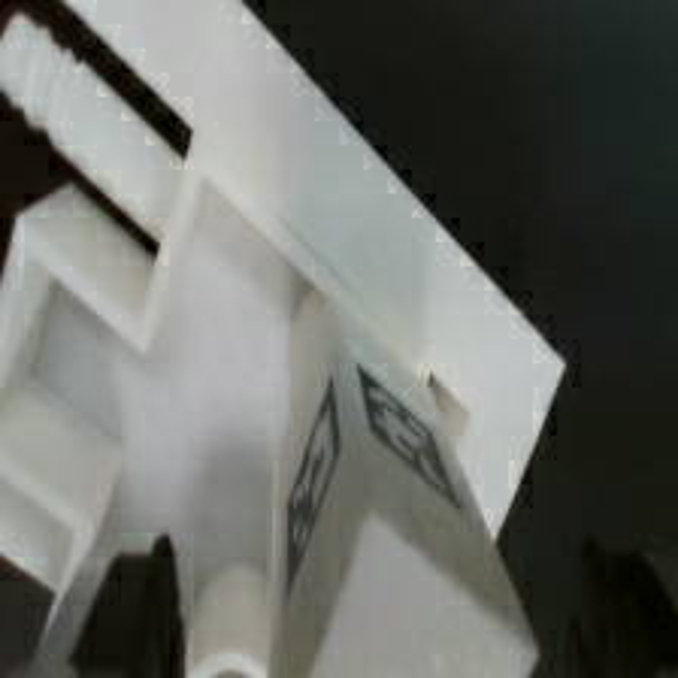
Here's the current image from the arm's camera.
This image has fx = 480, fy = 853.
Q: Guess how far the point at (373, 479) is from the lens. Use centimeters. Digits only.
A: 7.4
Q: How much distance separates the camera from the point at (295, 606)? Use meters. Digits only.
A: 0.084
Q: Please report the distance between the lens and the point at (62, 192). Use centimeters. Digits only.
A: 13.8
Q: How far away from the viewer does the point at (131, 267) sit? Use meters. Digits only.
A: 0.139
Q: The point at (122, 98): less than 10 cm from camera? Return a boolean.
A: False
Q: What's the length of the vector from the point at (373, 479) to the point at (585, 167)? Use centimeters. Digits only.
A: 12.0
